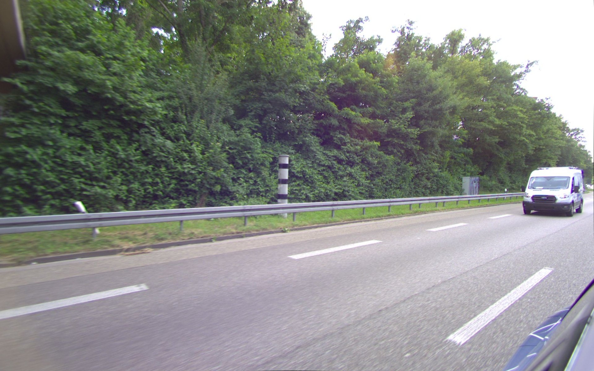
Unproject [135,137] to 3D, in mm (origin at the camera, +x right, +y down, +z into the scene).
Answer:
(-5188, -1416, 10124)

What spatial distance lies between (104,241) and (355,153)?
12919mm

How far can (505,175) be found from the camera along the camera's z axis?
3668 centimetres

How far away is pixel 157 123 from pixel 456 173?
23.7 meters

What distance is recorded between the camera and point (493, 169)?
34.0 m

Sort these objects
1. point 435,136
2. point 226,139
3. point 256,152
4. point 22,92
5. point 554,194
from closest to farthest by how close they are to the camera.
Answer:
point 22,92 → point 226,139 → point 256,152 → point 554,194 → point 435,136

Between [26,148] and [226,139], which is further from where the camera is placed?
[226,139]

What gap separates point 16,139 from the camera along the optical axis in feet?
27.1

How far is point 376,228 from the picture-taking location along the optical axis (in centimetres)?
1027

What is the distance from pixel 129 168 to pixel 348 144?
1088 cm

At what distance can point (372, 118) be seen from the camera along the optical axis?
776 inches

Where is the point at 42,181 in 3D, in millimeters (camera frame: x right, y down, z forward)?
(-6675, -4, 8187)

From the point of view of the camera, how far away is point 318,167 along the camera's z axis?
15529mm

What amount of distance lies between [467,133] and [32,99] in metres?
32.1

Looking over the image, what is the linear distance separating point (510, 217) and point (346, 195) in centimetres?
754

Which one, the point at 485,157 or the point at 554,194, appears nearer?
the point at 554,194

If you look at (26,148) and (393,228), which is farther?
(393,228)

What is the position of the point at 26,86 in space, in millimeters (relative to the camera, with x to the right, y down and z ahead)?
(-7420, -2564, 8533)

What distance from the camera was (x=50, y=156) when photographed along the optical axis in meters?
8.44

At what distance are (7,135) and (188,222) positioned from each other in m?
5.02

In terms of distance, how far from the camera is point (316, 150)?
15.7 meters

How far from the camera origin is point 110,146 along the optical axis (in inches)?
389

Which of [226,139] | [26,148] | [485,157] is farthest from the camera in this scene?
[485,157]
